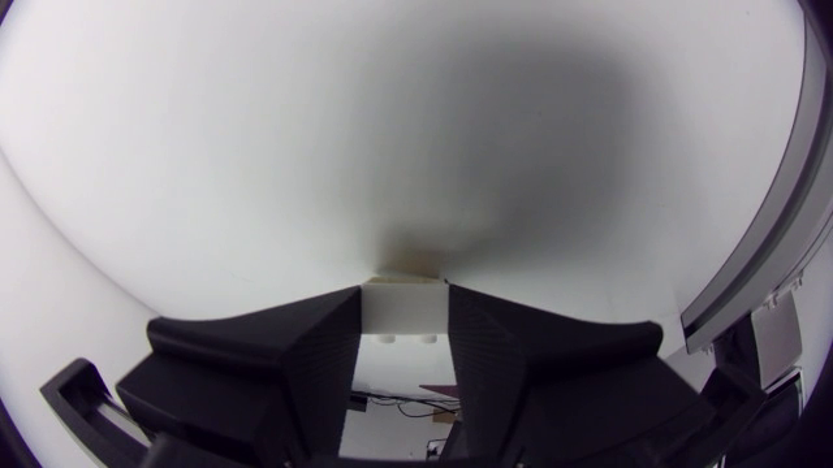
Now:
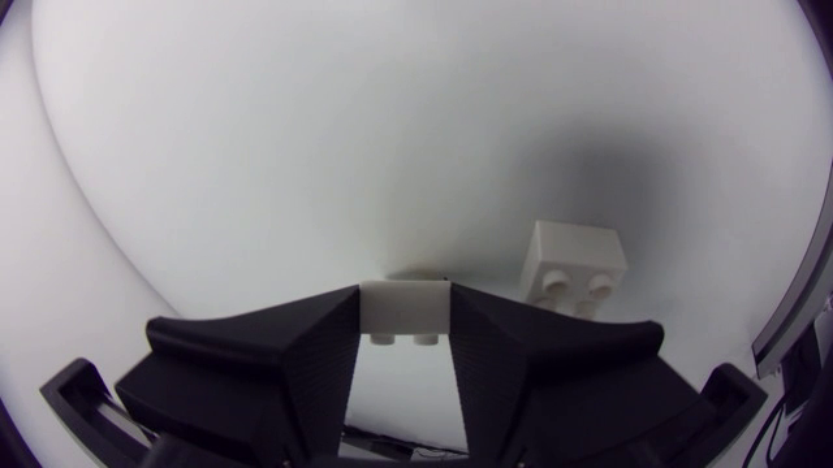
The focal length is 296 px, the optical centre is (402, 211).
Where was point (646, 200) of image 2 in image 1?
[467, 180]
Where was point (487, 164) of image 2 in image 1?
[277, 152]
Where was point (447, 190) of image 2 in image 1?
[255, 177]
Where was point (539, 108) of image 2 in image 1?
[304, 95]
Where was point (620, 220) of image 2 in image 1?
[438, 200]
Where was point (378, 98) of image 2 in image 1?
[182, 105]
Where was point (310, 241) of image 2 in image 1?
[184, 221]
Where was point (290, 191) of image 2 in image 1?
[157, 183]
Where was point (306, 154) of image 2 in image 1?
[156, 153]
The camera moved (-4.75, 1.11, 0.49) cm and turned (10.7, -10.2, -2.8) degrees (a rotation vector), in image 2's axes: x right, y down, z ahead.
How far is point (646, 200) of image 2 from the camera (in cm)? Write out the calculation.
In image 1: (467, 180)
Lens distortion: too large to triangulate
Estimated depth ≈ 7.3 cm
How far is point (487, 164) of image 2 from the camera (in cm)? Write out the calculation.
In image 1: (277, 152)
Lens distortion: too large to triangulate
Estimated depth ≈ 8.6 cm
